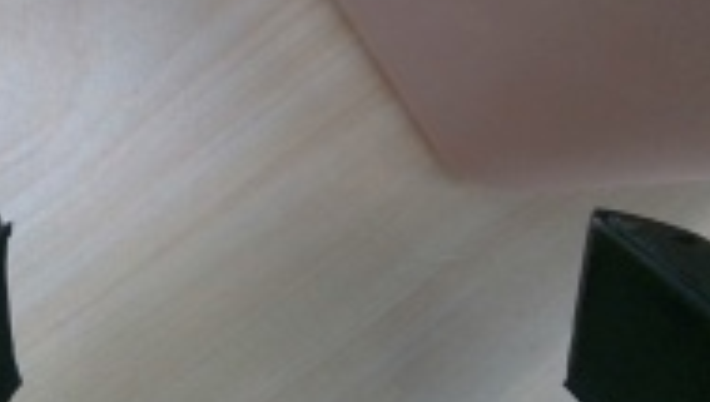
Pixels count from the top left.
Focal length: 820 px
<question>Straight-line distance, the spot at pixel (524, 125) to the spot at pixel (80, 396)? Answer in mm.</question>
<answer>118 millimeters</answer>
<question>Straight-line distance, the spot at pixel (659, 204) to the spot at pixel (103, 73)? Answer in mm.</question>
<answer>153 millimeters</answer>
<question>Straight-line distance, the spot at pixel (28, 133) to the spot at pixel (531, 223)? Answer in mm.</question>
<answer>132 millimeters</answer>
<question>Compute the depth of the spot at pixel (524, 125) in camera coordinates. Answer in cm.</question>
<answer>16.5 centimeters</answer>
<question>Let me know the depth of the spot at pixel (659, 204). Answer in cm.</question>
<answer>23.9 centimeters</answer>
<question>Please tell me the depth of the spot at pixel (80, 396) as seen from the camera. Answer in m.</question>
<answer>0.189 meters</answer>
